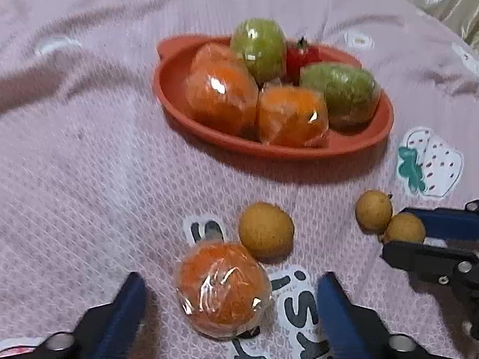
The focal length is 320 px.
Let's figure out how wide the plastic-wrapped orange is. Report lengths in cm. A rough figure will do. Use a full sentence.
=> The span of the plastic-wrapped orange from edge to edge is 3 centimeters.
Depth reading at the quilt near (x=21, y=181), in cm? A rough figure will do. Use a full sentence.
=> Along the camera's viewing axis, the quilt is 14 centimeters out.
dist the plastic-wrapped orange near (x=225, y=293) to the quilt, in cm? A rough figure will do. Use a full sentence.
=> The Euclidean distance from the plastic-wrapped orange to the quilt measures 11 centimeters.
